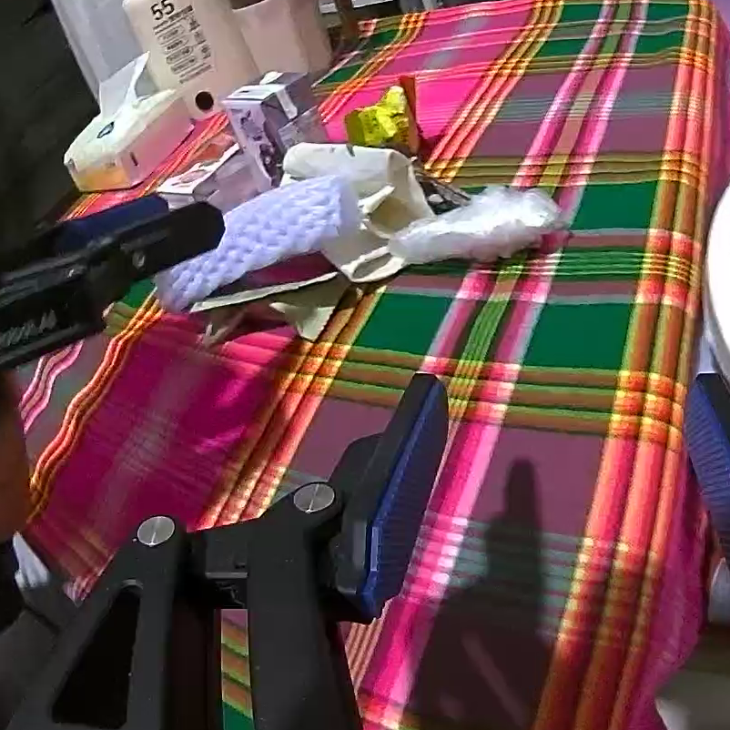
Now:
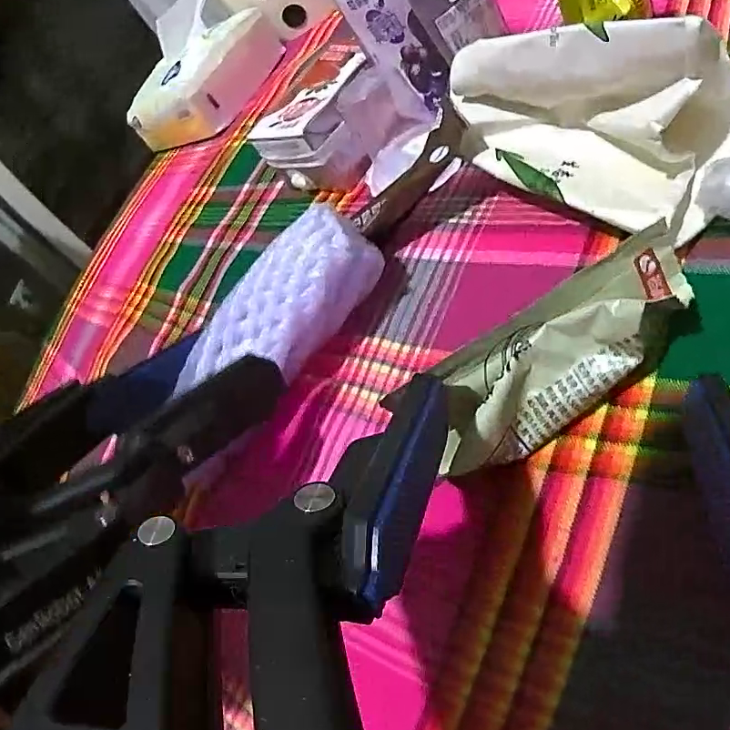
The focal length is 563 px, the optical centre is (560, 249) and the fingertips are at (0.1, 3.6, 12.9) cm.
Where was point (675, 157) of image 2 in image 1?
[388, 225]
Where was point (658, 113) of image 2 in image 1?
[368, 203]
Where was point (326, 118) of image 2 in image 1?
[208, 185]
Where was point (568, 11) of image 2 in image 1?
[353, 132]
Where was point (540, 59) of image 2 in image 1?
[324, 162]
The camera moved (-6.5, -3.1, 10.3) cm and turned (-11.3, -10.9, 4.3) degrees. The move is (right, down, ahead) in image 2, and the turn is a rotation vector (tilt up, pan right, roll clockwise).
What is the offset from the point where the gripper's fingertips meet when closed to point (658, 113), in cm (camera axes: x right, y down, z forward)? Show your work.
In image 1: (368, 203)
Lens distortion: too large to triangulate
Depth by eye ~ 14.1 cm
Right of the camera = (x - centre x) * depth / focal length = (658 - 560) * 14.1 / 563 = 2.5 cm
Down from the camera = (y - centre y) * depth / focal length = (113 - 249) * 14.1 / 563 = -3.4 cm
Offset = (right, down, depth) - fingertips = (2.5, -3.4, 14.1) - (0.1, 3.6, 12.9) = (2.4, -7.0, 1.2) cm
Between the fingers? no
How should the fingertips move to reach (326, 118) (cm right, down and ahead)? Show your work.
In image 1: (208, 185)
Lens distortion: too large to triangulate
Depth by eye ~ 21.2 cm
Right of the camera ~ -9.6 cm
Down from the camera ~ -5.4 cm
Offset = (right, down, depth) - fingertips = (-9.6, -5.4, 21.2) - (0.1, 3.6, 12.9) = (-9.7, -9.0, 8.3) cm
Between the fingers? no
